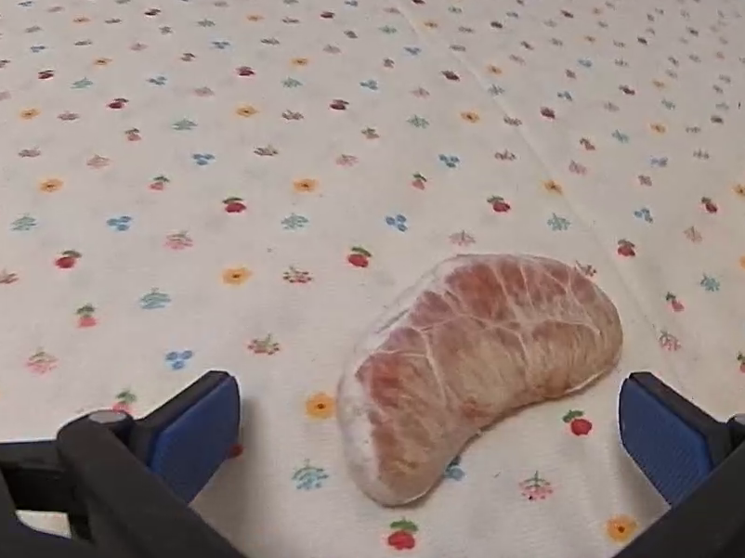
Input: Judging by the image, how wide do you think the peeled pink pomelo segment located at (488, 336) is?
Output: Approx. 38 millimeters
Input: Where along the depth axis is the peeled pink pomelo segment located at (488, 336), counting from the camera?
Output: Approx. 168 millimeters
